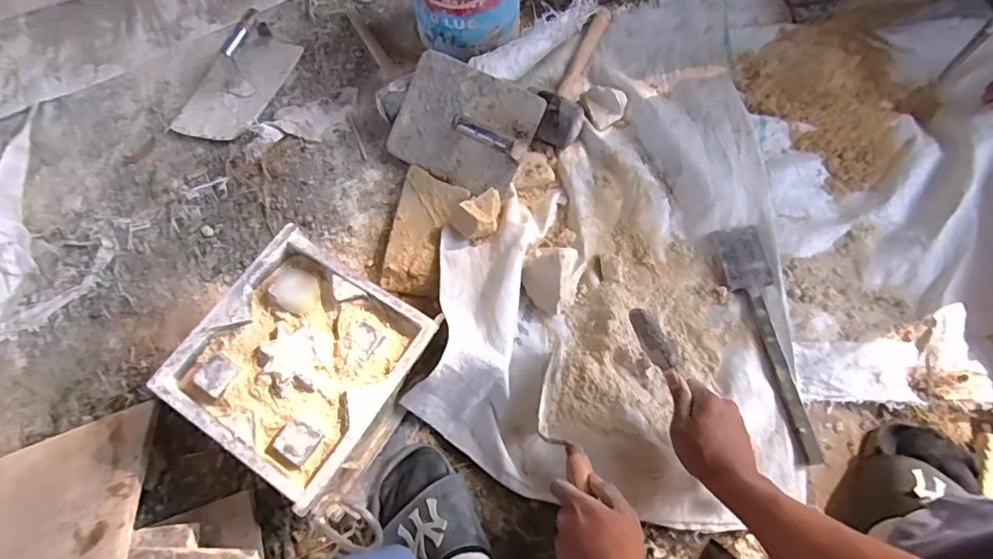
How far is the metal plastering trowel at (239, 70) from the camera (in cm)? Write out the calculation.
Endpoints: (257, 13), (175, 132)
Real size ≈ 23.8 cm
Apparent size = √((257 - 175)² + (132 - 13)²) = 145 px
Focal length ≈ 520 px
Depth = focal length · real size / apparent size = 520 · 23.8 / 145 = 85.4 cm
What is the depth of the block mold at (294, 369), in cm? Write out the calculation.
Endpoints: (384, 289), (238, 460)
Real size ≈ 26.5 cm
Apparent size = √((384 - 238)² + (460 - 289)²) = 225 px
Depth = focal length · real size / apparent size = 520 · 26.5 / 225 = 61.2 cm
